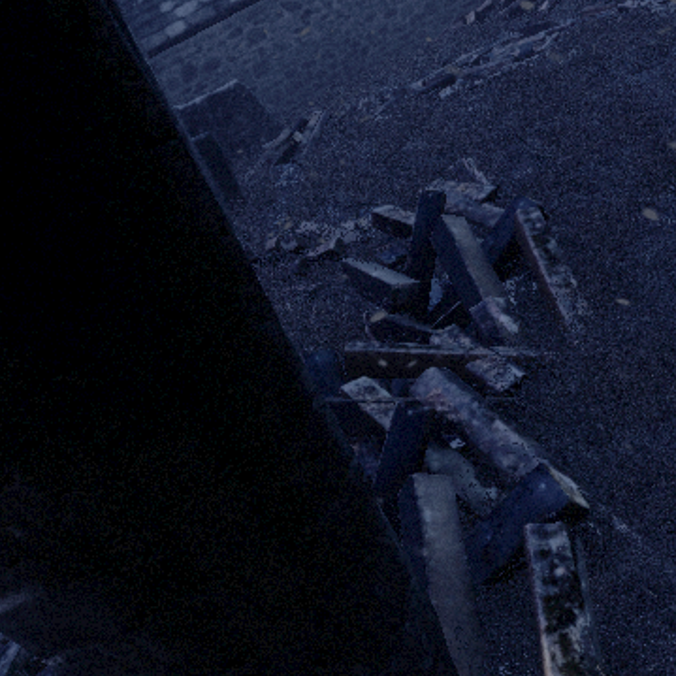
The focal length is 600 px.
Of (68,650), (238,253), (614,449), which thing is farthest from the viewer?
(614,449)

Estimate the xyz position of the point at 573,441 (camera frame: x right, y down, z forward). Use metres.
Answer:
(1.13, 0.51, 2.87)

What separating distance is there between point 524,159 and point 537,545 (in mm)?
5173

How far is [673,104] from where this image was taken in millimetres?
5711

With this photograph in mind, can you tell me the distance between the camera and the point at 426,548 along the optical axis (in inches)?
92.6

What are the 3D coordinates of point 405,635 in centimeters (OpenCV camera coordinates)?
(20, 89, 170)

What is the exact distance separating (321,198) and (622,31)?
4.84m

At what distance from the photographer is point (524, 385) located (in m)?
3.30

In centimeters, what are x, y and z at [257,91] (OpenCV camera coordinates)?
(-193, -572, 1506)

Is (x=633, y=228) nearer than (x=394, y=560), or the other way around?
(x=394, y=560)

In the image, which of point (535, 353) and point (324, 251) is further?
point (324, 251)

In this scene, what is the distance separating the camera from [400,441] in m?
2.91

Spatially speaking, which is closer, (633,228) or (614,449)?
(614,449)

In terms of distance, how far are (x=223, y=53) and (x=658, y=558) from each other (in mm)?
14757

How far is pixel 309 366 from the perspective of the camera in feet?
13.0

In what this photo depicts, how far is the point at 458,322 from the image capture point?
449 cm

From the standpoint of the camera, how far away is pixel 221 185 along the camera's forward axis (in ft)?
29.9

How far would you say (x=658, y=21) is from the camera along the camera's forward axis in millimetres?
8046

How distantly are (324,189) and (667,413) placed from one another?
662 cm

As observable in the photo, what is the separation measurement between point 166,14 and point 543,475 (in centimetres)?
1477

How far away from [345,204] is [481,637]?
20.6 feet

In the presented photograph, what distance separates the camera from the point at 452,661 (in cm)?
192

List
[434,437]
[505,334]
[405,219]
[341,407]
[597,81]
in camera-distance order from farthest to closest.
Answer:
[597,81] > [405,219] > [505,334] > [341,407] > [434,437]
